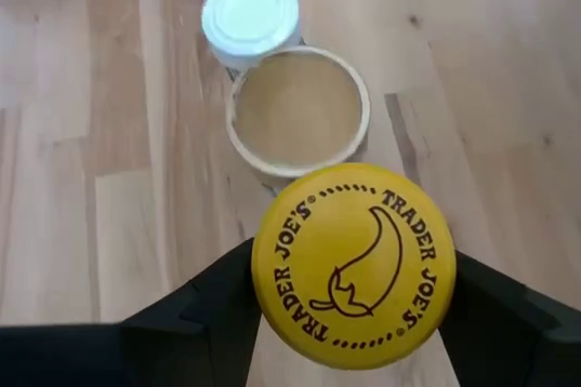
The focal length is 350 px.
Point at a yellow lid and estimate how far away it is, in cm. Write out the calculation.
Location: (354, 268)
Opposite edges: (321, 170), (386, 364)
Span in pixels = sqrt((386 - 321)^2 + (364 - 170)^2) = 205 px
Actual span ≈ 4.7 cm
Depth = focal length * actual span / span in pixels = 350 * 4.7 / 205 = 8.0 cm
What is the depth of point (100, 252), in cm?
24.4
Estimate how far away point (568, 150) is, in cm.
24.1
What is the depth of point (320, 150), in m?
0.14
